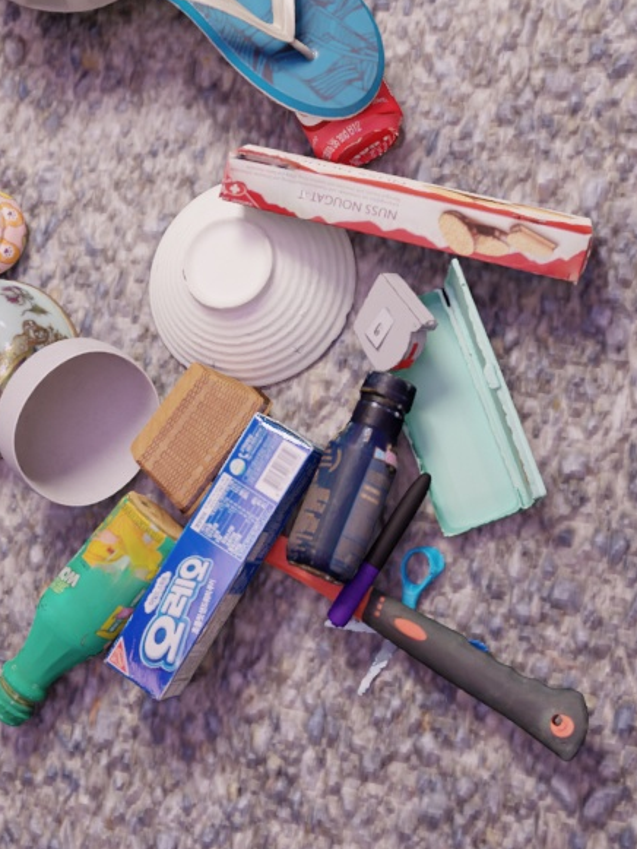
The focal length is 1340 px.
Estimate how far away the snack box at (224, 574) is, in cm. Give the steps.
Edge pixels: (290, 429), (136, 685)
Actual size ≈ 22.7 cm
Size in pixels = √((290 − 136)² + (685 − 429)²) = 299 px
Distance from the camera = focal length × actual size ÷ size in pixels = 1340 × 22.7 ÷ 299 = 101.7 cm
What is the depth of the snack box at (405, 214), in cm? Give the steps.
Edge pixels: (224, 171), (588, 251)
Actual size ≈ 28.0 cm
Size in pixels = √((588 − 224)² + (251 − 171)²) = 373 px
Distance from the camera = focal length × actual size ÷ size in pixels = 1340 × 28.0 ÷ 373 = 100.6 cm
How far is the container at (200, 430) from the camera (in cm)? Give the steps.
Edge pixels: (254, 387), (170, 501)
Actual size ≈ 11.2 cm
Size in pixels = √((254 − 170)² + (501 − 387)²) = 142 px
Distance from the camera = focal length × actual size ÷ size in pixels = 1340 × 11.2 ÷ 142 = 105.7 cm
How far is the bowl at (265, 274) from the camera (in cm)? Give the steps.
Edge pixels: (152, 257), (345, 323)
Actual size ≈ 16.3 cm
Size in pixels = √((345 − 152)² + (323 − 257)²) = 204 px
Distance from the camera = focal length × actual size ÷ size in pixels = 1340 × 16.3 ÷ 204 = 107.1 cm
